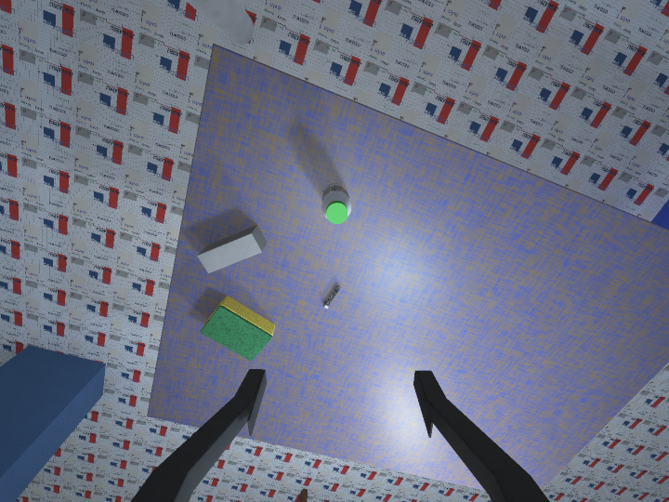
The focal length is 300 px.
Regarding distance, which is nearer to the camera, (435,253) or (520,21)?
(435,253)

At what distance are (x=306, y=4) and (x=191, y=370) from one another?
1.088 meters

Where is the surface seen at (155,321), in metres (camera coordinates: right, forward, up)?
(-0.815, 1.386, -0.320)

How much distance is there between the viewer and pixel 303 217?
1.743 feet

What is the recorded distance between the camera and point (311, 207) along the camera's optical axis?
525 mm

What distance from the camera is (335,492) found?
190.2 centimetres

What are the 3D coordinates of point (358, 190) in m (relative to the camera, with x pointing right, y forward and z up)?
(0.040, 0.515, 0.103)

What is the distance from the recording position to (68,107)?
1044 millimetres

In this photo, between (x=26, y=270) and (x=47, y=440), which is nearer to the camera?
(x=47, y=440)

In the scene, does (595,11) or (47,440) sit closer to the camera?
(595,11)

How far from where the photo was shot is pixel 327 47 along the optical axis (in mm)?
992

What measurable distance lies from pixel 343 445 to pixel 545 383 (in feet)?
1.643

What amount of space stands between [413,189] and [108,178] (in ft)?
3.850

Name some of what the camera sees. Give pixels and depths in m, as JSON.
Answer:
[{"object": "bottle", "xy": [335, 203], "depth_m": 0.411}, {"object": "bolt", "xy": [331, 297], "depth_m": 0.584}, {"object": "sponge", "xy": [238, 328], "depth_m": 0.570}, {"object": "block", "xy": [232, 249], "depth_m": 0.503}]

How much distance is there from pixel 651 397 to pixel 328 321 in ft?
6.887

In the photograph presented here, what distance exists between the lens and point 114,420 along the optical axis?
162.4 cm

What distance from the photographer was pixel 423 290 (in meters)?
0.593

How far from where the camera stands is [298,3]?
94.5 centimetres
